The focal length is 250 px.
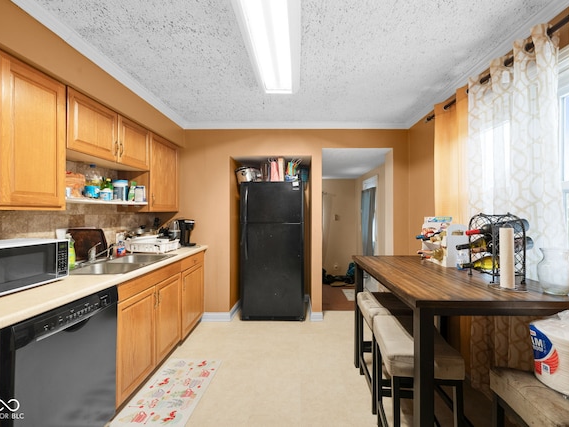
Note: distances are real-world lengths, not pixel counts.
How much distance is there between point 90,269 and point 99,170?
1.01 m

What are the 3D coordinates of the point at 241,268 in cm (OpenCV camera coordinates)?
(-54, 70, 327)

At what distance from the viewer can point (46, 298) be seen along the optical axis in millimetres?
1302

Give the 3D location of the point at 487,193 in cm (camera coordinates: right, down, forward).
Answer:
(144, -14, 171)

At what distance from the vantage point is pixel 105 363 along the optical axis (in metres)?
1.58

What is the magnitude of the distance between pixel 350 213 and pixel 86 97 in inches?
186

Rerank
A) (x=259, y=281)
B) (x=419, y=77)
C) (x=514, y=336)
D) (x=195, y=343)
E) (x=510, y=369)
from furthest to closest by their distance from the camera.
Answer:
(x=259, y=281), (x=195, y=343), (x=419, y=77), (x=514, y=336), (x=510, y=369)

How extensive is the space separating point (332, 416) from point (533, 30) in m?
2.57

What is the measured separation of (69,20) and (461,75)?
2759mm

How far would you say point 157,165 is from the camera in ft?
9.27

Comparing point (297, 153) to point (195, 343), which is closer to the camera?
point (195, 343)

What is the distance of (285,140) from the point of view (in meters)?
3.21

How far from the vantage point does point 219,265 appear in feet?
10.7

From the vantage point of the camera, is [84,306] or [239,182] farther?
[239,182]

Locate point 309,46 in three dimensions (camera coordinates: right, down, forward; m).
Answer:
(0.17, -1.13, 1.71)

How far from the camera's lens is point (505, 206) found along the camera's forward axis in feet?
5.02

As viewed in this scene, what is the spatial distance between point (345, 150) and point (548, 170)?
215 centimetres

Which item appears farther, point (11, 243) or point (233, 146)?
point (233, 146)

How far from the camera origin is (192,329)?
297 centimetres

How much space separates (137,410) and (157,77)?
8.32 feet

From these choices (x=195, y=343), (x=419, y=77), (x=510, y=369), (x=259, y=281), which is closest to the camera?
(x=510, y=369)

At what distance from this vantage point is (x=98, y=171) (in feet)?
8.25

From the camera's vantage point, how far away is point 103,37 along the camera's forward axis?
173cm
